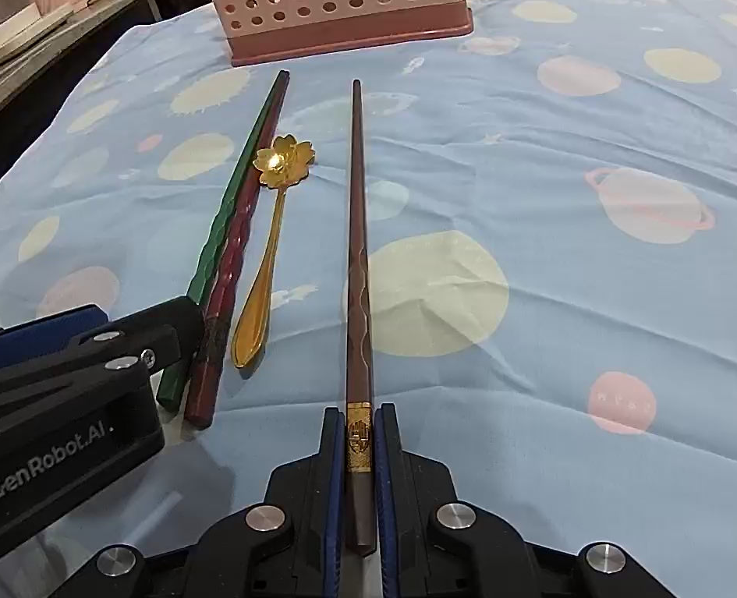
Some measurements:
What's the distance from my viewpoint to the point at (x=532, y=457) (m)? Approximately 0.113 m.
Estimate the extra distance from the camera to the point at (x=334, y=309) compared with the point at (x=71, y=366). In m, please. The point at (x=334, y=309) sits 0.071 m further back.
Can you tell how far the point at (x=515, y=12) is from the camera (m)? Estimated at 0.305 m.
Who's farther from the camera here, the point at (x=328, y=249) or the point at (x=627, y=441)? The point at (x=328, y=249) lies farther out.
